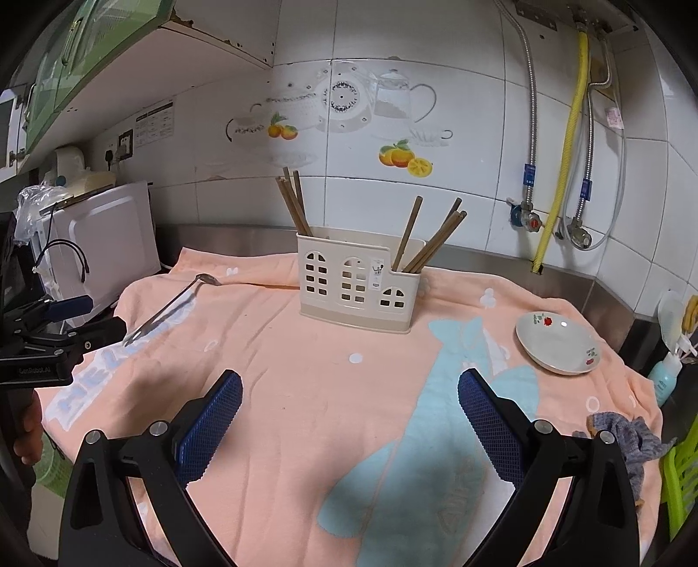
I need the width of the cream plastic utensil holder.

7.4 in

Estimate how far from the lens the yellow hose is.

14.3 in

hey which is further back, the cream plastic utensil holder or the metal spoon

The metal spoon

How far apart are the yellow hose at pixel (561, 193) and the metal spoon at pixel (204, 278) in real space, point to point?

28.5 in

